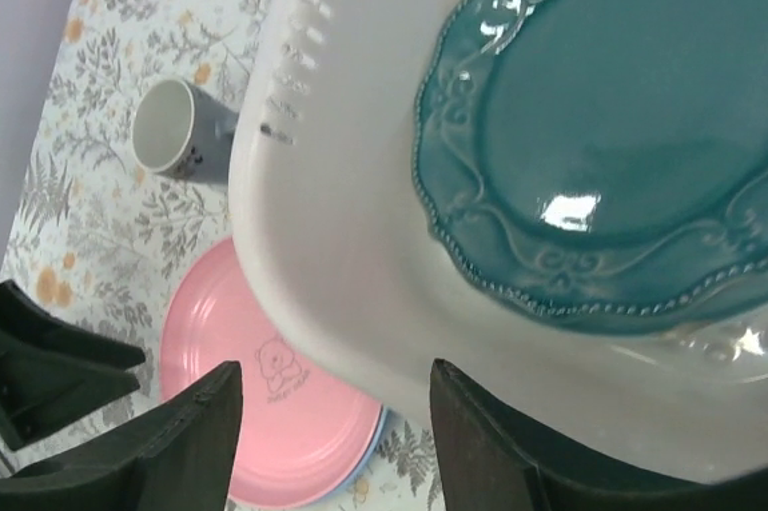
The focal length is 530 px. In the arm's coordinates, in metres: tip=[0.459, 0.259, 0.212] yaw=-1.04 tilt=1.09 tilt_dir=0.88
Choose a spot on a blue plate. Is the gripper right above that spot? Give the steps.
Blue plate: pixel (591, 159)
Spot straight below the gripper: (489, 368)
Offset right in the picture ≈ 0.052 m
Offset up in the picture ≈ 0.095 m
Picture right, in the arm's axes = (cos(yaw), sin(yaw)) = (cos(-1.04), sin(-1.04)) = (0.506, -0.862)
Picture up, in the arm's axes = (-sin(yaw), cos(yaw)) = (0.862, 0.506)
Move = offset right × picture right + offset up × picture up = 0.052 × (0.506, -0.862) + 0.095 × (0.862, 0.506) = (0.108, 0.003) m
Target = tip + move = (0.459, 0.259) + (0.108, 0.003) = (0.567, 0.262) m
Length of the move = √(0.108² + 0.003²) = 0.108 m
Lined up (within 0.02 m)? 0.108 ≥ 0.02, so no
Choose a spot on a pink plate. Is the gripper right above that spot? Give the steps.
Pink plate: pixel (309, 426)
Spot straight below the gripper: (489, 368)
Offset right in the picture ≈ -0.145 m
Offset up in the picture ≈ -0.042 m
Picture right, in the arm's axes = (cos(yaw), sin(yaw)) = (cos(-1.04), sin(-1.04)) = (0.506, -0.862)
Picture up, in the arm's axes = (-sin(yaw), cos(yaw)) = (0.862, 0.506)
Move = offset right × picture right + offset up × picture up = -0.145 × (0.506, -0.862) + (-0.042) × (0.862, 0.506) = (-0.110, 0.104) m
Target = tip + move = (0.459, 0.259) + (-0.110, 0.104) = (0.349, 0.363) m
Length of the move = √((-0.110)² + 0.104²) = 0.151 m
Lined up (within 0.02 m)? 0.151 ≥ 0.02, so no
